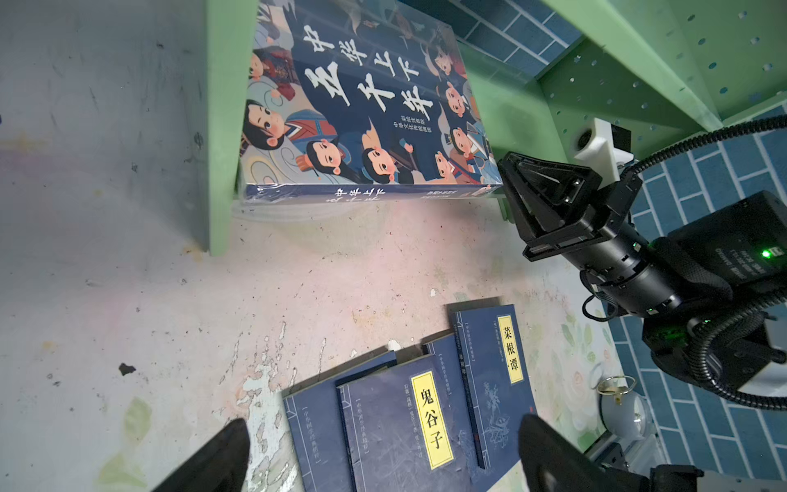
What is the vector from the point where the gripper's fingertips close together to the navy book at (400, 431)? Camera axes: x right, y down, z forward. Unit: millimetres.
[20, 112, 204]

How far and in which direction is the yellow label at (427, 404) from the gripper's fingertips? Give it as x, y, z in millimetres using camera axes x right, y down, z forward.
[53, 95, 226]

